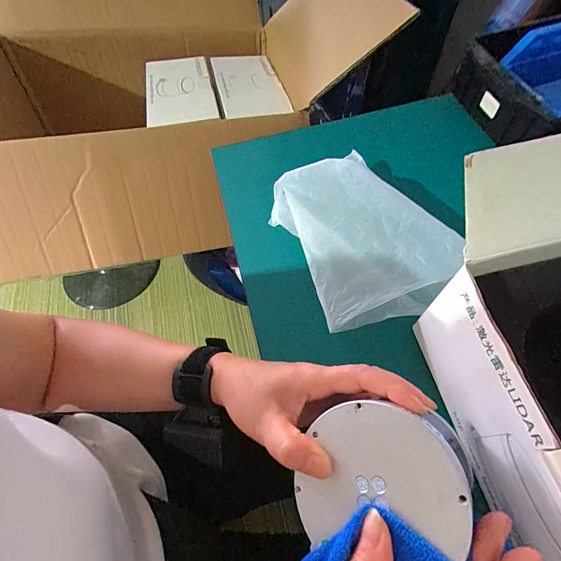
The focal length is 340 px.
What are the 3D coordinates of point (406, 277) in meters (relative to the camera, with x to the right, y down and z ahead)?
(0.126, -0.003, 0.337)

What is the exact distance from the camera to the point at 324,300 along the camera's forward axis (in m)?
0.346

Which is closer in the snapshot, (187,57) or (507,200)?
(507,200)

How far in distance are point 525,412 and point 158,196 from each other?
0.532 meters

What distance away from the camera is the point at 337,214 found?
0.376 metres

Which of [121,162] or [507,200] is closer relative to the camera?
[507,200]

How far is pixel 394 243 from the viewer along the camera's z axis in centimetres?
35.4

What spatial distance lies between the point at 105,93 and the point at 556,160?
954 mm

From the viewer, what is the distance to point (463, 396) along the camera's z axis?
10.72 inches

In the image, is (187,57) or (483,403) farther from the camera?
(187,57)

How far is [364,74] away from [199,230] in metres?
0.492

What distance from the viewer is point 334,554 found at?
18.7 cm

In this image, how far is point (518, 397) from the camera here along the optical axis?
0.656 ft

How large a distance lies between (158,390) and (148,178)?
1.169ft

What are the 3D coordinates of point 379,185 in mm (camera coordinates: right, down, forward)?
(107, -103, 367)

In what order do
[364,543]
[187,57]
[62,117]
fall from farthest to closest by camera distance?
[187,57], [62,117], [364,543]

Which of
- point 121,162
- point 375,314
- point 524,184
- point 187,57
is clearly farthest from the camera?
point 187,57

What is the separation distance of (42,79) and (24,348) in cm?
76.7

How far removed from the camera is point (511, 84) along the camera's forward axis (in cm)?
41.8

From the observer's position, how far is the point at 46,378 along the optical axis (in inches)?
11.85

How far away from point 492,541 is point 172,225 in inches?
21.21

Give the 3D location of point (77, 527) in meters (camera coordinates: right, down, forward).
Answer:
(-0.117, 0.142, 0.195)

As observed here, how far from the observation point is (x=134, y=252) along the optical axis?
550 millimetres
